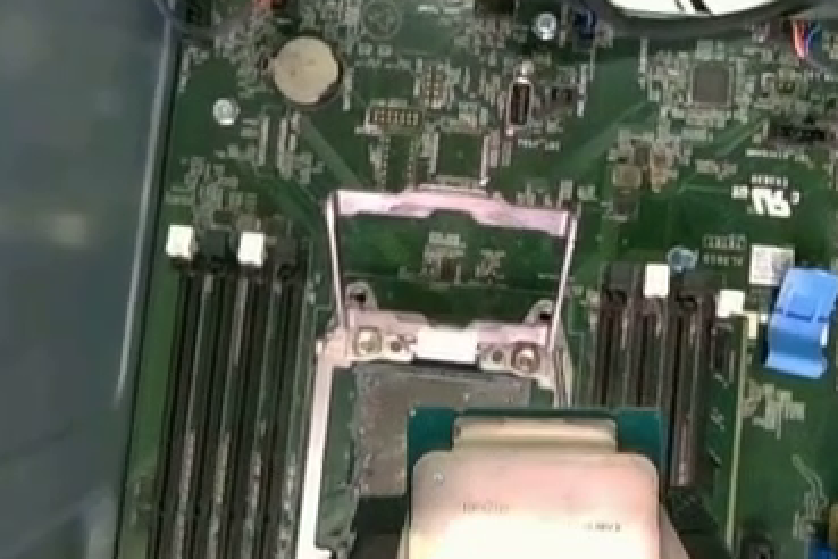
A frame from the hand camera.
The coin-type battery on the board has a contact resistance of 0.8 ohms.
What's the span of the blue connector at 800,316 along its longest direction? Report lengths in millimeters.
32

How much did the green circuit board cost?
Can't tell from the photo

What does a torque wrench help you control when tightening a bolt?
How tightly it's turned

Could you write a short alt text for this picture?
A processor is held above an open socket on a green computer motherboard.

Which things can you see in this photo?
There is a green circuit board with a processor, an open metal socket frame, memory slots, a round coin-type battery and a blue plastic clip.

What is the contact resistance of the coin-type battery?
Its contact resistance is 0.8 ohms.

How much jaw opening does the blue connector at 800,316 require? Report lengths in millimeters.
18

